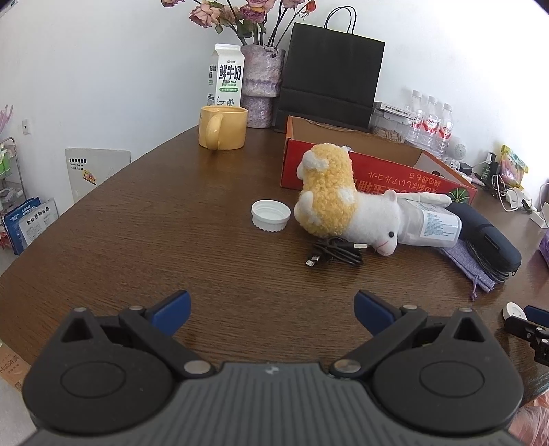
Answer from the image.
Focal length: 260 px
Seen from the camera, of the surface at (157, 151) and the surface at (167, 308) the further one is the surface at (157, 151).
Relative to the camera, the surface at (413, 248) sits at a depth of 0.275 m.
Looking through the camera, the surface at (333, 236) is about 0.246 m away.
